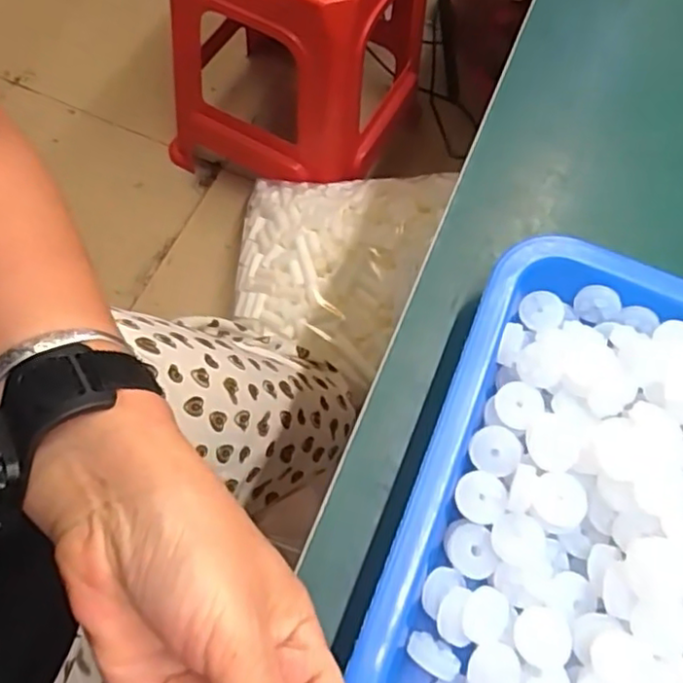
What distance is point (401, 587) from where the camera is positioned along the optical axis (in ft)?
0.871

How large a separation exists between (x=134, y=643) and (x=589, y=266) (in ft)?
0.850

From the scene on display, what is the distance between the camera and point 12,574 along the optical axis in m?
0.355

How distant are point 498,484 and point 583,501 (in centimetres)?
3.4

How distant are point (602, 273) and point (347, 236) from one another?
0.644m

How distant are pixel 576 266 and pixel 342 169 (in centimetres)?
86.4

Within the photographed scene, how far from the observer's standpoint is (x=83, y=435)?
0.229 meters

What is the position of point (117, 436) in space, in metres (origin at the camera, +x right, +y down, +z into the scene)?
(-0.081, 0.033, 0.227)

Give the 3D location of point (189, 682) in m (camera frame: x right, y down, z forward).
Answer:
(-0.054, 0.117, 0.233)

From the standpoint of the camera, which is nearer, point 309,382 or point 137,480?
point 137,480

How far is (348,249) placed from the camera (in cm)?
93.6

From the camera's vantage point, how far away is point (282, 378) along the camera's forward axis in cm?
62.7

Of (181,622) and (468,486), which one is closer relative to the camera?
(181,622)

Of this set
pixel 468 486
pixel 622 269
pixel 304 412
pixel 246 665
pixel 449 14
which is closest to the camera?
pixel 246 665

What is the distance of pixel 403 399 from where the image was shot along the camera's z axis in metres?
0.317

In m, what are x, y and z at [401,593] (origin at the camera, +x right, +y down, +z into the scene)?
(0.022, 0.097, 0.265)

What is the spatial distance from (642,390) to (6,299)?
0.276m

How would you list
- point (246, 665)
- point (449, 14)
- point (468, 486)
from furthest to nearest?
point (449, 14) > point (468, 486) > point (246, 665)

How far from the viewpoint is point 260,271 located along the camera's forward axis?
0.975m

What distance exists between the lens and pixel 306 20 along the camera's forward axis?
2.746 feet

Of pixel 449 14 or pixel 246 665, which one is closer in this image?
pixel 246 665

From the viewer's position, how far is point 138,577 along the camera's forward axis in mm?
208

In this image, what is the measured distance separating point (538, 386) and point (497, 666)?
115mm
